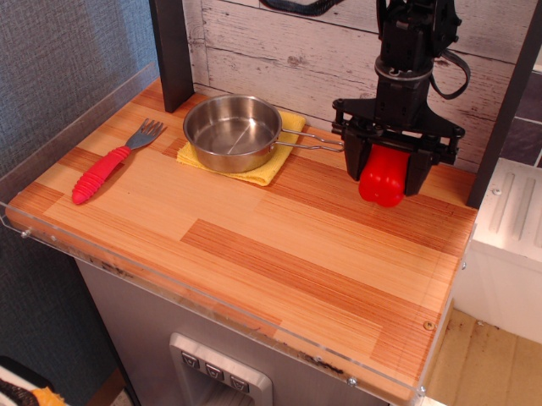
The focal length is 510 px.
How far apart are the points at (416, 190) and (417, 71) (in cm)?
10.5
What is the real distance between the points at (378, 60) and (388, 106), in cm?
3.5
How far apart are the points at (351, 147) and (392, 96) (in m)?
0.060
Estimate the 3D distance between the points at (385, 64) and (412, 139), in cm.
7.0
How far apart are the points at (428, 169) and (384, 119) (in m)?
0.052
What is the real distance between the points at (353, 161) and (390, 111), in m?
0.060
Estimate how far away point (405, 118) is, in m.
0.380
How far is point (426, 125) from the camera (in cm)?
38.7
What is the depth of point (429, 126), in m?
0.386
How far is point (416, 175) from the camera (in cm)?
40.5
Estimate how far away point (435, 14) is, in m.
0.318
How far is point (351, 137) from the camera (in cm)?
41.2
